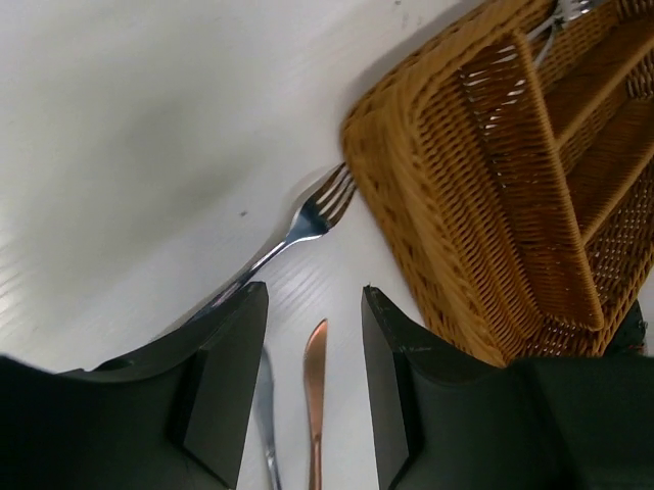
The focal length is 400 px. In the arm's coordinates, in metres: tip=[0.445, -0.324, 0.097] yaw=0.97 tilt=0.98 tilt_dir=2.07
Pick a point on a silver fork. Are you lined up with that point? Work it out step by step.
Silver fork: at (330, 194)
Spot straight below the gripper: (235, 273)
Gap right in the image ≈ 0.058 m
Gap up in the image ≈ 0.045 m
Image right, in the arm's axes = (cos(yaw), sin(yaw)) = (cos(0.97), sin(0.97)) = (0.565, 0.825)
Image up, in the arm's axes = (-sin(yaw), cos(yaw)) = (-0.825, 0.565)
Move = gap right * image right + gap up * image up = 0.058 * (0.565, 0.825) + 0.045 * (-0.825, 0.565) = (-0.004, 0.073) m
New position = tip + move = (0.445, -0.324) + (-0.004, 0.073) = (0.441, -0.251) m
Distance to move = sqrt((-0.004)^2 + 0.073^2) = 0.073 m
Lined up (within 0.02 m)? 0.073 >= 0.02, so no
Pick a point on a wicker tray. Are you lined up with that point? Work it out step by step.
Wicker tray: at (503, 170)
Spot straight below the gripper: (235, 273)
Gap right in the image ≈ 0.204 m
Gap up in the image ≈ 0.069 m
Image right, in the arm's axes = (cos(yaw), sin(yaw)) = (cos(0.97), sin(0.97)) = (0.565, 0.825)
Image up, in the arm's axes = (-sin(yaw), cos(yaw)) = (-0.825, 0.565)
Move = gap right * image right + gap up * image up = 0.204 * (0.565, 0.825) + 0.069 * (-0.825, 0.565) = (0.058, 0.207) m
New position = tip + move = (0.445, -0.324) + (0.058, 0.207) = (0.503, -0.117) m
Distance to move = sqrt(0.058^2 + 0.207^2) = 0.215 m
Lined up (within 0.02 m)? 0.215 >= 0.02, so no
